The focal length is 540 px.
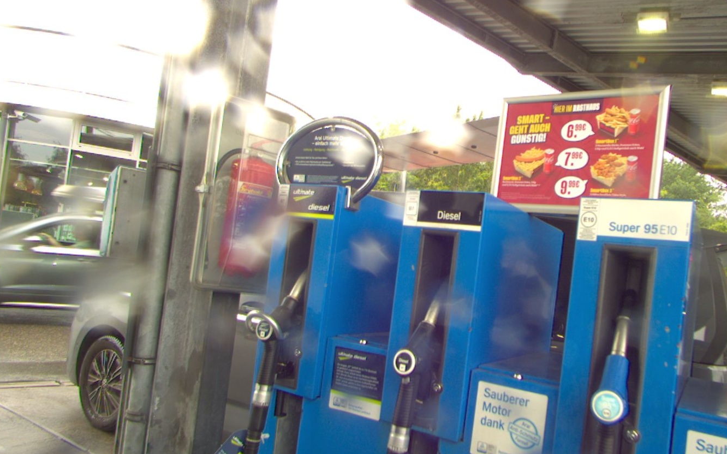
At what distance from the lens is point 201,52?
6.88 feet

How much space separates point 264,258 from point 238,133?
0.43 metres

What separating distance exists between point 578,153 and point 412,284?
0.71 meters

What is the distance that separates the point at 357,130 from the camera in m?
1.45

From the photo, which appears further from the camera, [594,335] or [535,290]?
[594,335]

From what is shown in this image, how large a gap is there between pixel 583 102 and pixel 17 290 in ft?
26.5

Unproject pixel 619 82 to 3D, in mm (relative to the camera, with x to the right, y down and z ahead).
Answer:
(632, -344, 1304)

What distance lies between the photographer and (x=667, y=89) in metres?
1.15

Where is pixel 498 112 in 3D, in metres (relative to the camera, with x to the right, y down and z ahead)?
(0.33, -0.27, 1.32)

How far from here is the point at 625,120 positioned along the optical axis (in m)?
1.23

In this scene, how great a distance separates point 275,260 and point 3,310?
8099 mm

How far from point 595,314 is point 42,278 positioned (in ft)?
25.0

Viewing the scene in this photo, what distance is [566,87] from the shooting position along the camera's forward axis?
1.39 metres

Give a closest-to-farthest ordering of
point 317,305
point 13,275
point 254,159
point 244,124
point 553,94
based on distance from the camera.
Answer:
point 553,94
point 254,159
point 244,124
point 317,305
point 13,275

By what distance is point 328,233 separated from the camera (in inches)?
54.7

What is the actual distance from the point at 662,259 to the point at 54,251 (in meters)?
8.22

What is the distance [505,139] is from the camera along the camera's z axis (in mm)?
1314

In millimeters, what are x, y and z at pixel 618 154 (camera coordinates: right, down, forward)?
(646, -178, 1330)

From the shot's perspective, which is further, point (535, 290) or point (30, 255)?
point (30, 255)

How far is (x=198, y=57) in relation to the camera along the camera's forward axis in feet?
6.99

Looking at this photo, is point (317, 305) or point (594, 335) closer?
point (594, 335)

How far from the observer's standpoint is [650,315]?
2092 millimetres

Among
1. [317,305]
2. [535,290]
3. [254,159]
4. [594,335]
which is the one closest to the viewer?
[535,290]
